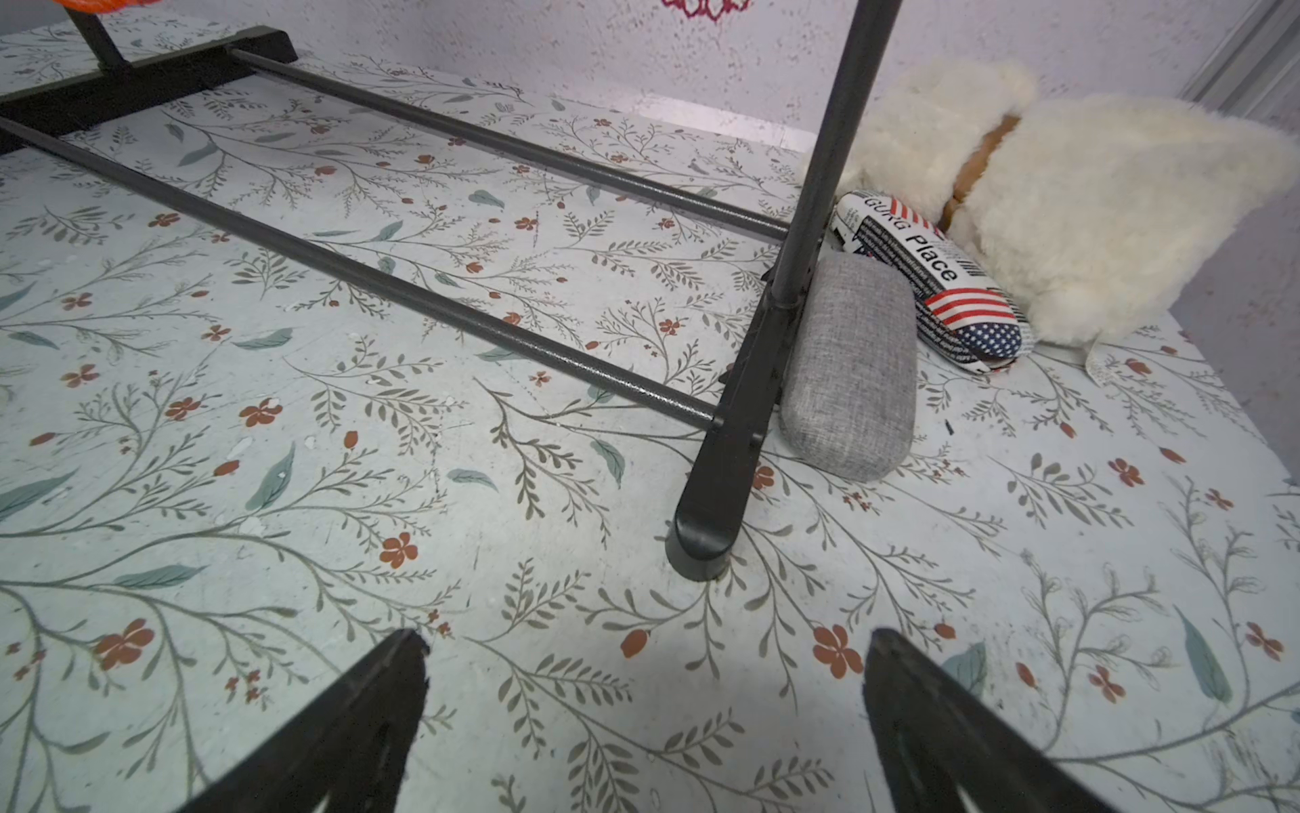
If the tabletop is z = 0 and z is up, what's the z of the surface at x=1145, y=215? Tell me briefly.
It's 3.5 inches up.
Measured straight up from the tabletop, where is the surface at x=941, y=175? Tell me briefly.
Its height is 2.3 inches.
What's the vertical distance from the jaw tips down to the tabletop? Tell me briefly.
The tips are 3.4 inches up.
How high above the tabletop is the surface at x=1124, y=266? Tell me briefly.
It's 2.7 inches up.
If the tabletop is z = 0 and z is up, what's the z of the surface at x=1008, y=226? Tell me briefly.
It's 2.3 inches up.
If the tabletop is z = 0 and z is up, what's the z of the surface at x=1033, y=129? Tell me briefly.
It's 3.7 inches up.
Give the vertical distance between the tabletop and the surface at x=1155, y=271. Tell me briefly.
Its height is 2.7 inches.
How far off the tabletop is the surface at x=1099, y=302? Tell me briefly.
It's 1.9 inches up.
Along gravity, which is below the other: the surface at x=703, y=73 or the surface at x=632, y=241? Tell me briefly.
It's the surface at x=632, y=241.
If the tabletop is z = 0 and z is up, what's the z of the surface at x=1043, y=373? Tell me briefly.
Its height is 0.0 inches.
